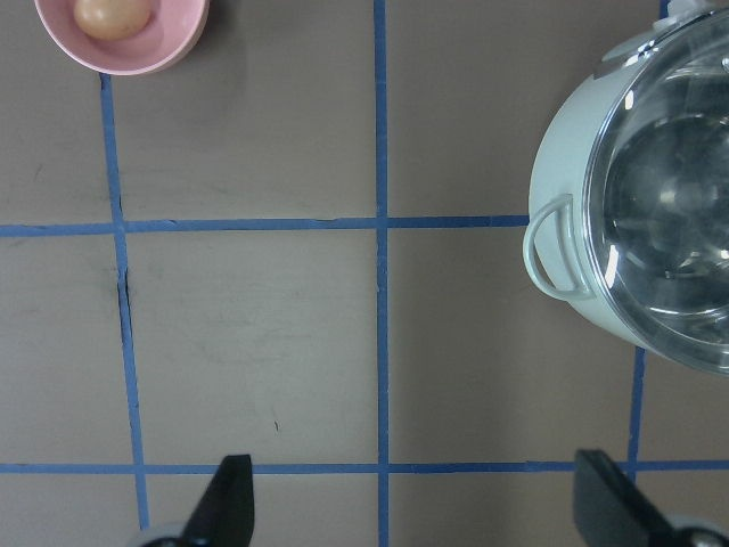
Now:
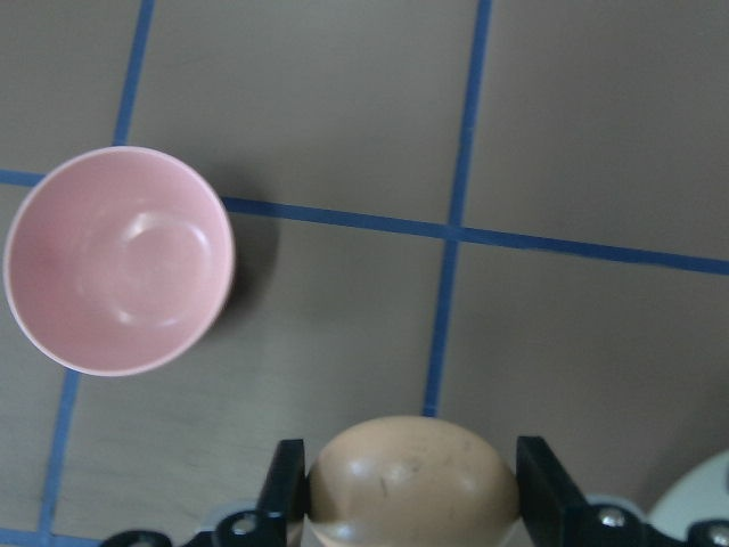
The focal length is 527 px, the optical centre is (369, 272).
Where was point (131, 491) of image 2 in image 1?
[176, 181]
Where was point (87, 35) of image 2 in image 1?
out of view
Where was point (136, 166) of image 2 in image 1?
out of view
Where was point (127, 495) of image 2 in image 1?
[173, 184]
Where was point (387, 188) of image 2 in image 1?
out of view
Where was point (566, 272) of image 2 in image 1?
out of view
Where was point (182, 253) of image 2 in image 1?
out of view
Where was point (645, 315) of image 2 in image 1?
out of view
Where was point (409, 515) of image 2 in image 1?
out of view
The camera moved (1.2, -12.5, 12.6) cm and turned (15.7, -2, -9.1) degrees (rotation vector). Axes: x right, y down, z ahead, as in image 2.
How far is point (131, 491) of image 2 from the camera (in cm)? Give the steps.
Match in image 1: (176, 181)
Lens distortion: small
With the camera's turn undone = (176, 181) rotated by (-15.7, 2, 9.1) degrees = (205, 299)
Parallax in y = 299 - 491 = -192 px
Pixels from centre = 299 - 272 = 27 px
Depth = (focal length * move down - pixels from centre * move ahead) / parallax = (527 * (-12.5) - 27 * 12.6) / (-192) = (-6587.5 - 340.2) / (-192) = -6927.7 / (-192) = 36.1 cm
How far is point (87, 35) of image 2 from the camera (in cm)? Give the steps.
Match in image 1: out of view, so can't triangulate
Depth by eye ~ 39.1 cm
